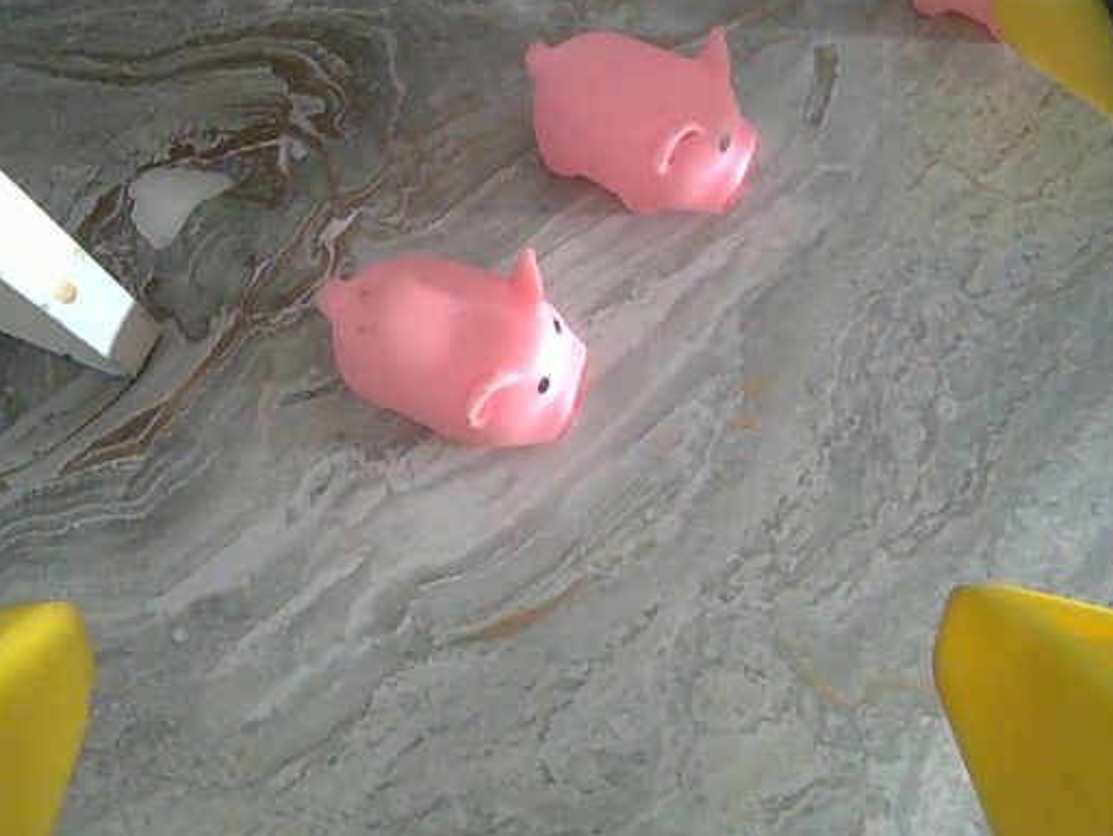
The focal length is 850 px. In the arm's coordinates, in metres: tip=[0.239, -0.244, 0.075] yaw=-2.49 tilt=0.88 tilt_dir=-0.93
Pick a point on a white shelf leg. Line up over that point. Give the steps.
White shelf leg: at (42, 289)
Spot straight below the gripper: (505, 671)
Gap right in the image ≈ -0.073 m
Gap up in the image ≈ 0.054 m
Image right, in the arm's axes = (cos(yaw), sin(yaw)) = (cos(-2.49), sin(-2.49)) = (-0.795, -0.606)
Image up, in the arm's axes = (-sin(yaw), cos(yaw)) = (0.606, -0.795)
Move = gap right × image right + gap up × image up = -0.073 × (-0.795, -0.606) + 0.054 × (0.606, -0.795) = (0.091, 0.001) m
Goal = tip + move = (0.239, -0.244) + (0.091, 0.001) = (0.330, -0.243) m
Distance to move = √(0.091² + 0.001²) = 0.091 m
Lined up before moving (within 0.02 m)? 0.091 ≥ 0.02, so no
